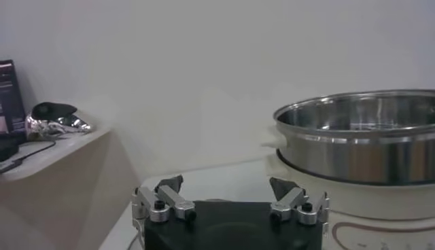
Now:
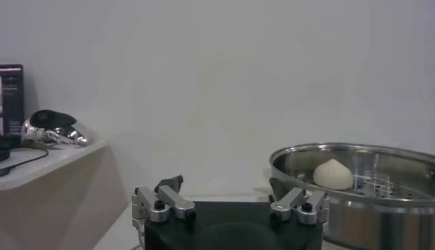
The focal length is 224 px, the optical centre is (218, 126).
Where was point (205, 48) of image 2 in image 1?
[194, 17]
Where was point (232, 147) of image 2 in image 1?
[234, 115]
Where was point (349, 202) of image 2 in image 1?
[356, 140]
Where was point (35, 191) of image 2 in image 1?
[51, 184]
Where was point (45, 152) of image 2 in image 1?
[52, 142]
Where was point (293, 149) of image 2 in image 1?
[296, 105]
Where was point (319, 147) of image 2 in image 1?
[322, 100]
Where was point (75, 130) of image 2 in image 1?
[77, 119]
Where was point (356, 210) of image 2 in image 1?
[363, 146]
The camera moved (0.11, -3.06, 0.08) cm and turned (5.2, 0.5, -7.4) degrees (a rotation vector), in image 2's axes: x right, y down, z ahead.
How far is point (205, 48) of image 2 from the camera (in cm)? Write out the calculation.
Match in image 1: (194, 17)
Lens distortion: small
Without the rotation = (194, 17) rotated by (-5.2, -0.5, 7.4) degrees = (205, 39)
Disparity in y = 39 - 48 = -9 px, too small to triangulate
Depth by eye: about 68.2 cm
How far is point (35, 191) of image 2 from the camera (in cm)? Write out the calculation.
Match in image 1: (51, 184)
Lens distortion: small
Without the rotation = (51, 184) rotated by (-5.2, -0.5, 7.4) degrees = (36, 184)
Disparity in y = 184 - 191 = -7 px, too small to triangulate
Depth by eye: about 79.2 cm
